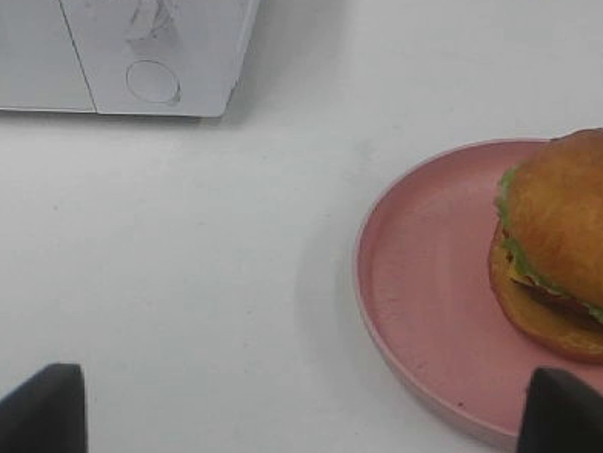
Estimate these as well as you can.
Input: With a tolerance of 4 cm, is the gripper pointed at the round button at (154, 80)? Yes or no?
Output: no
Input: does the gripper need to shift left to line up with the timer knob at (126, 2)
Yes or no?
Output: yes
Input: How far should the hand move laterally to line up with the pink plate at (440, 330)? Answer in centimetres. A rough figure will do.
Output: That's 8 cm right.
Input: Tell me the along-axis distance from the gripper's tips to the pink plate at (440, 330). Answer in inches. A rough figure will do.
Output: About 10 in, forward only.
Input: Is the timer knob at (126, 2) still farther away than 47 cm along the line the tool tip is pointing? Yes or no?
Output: no
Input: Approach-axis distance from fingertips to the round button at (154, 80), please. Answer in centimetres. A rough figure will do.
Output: About 41 cm, forward only.
